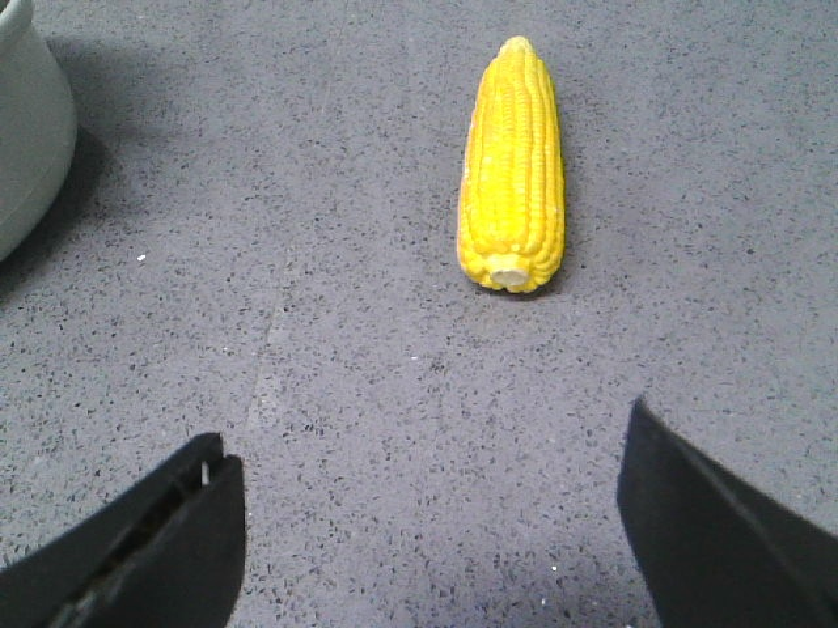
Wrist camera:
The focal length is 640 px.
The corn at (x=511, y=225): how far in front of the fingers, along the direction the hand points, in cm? 18.6 centimetres more.
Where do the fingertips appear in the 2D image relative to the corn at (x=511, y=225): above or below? The fingertips appear below the corn at (x=511, y=225) in the 2D image.
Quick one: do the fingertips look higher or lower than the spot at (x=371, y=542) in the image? The fingertips are higher in the image.
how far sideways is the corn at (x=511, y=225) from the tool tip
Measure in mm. Approximately 39 millimetres right.
